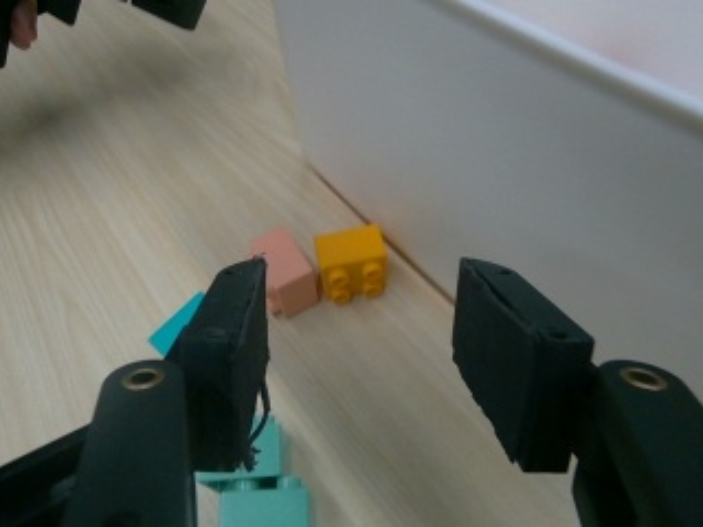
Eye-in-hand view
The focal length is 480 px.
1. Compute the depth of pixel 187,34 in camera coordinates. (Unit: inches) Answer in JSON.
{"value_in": 15.0}
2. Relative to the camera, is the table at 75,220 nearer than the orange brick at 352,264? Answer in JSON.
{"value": false}
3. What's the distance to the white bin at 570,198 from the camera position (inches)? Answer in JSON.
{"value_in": 5.2}
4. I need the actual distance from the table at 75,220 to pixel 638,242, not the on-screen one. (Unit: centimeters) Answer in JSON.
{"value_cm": 28.4}
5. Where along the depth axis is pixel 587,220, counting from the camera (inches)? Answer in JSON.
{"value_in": 5.2}
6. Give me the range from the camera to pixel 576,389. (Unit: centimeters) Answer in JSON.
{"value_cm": 7.3}
